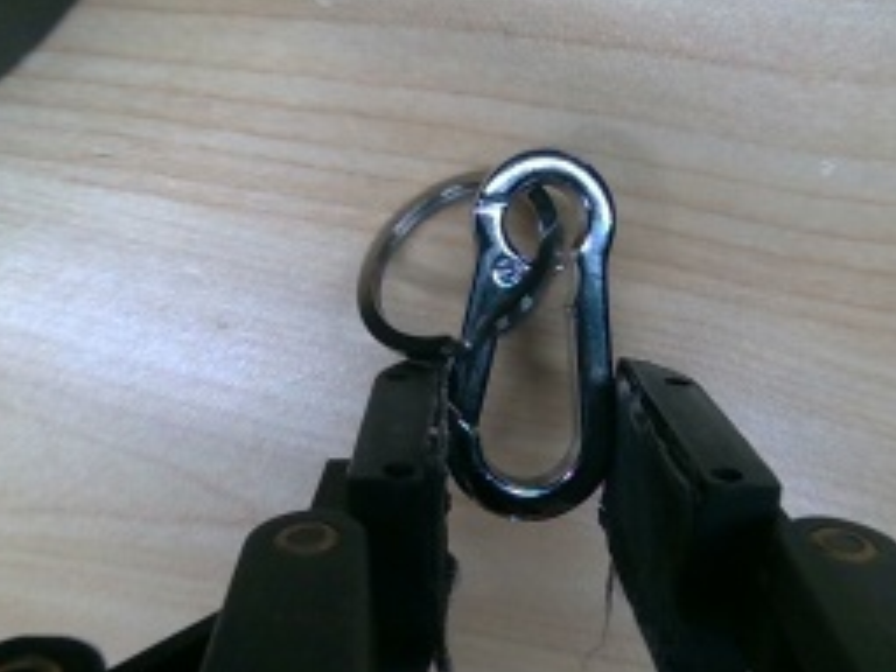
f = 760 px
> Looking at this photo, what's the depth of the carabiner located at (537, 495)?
100 mm
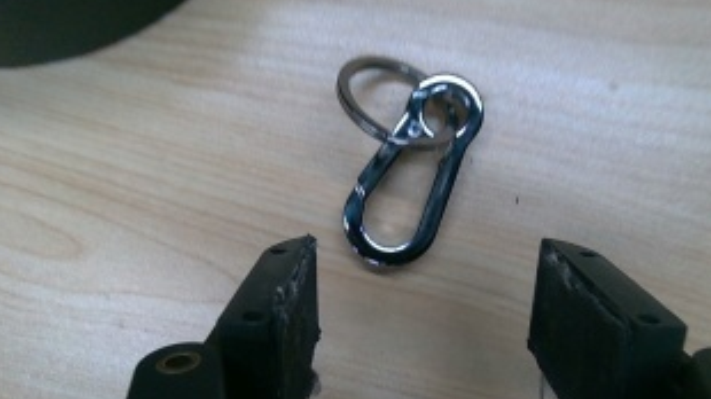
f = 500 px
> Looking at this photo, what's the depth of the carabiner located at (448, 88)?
123 mm
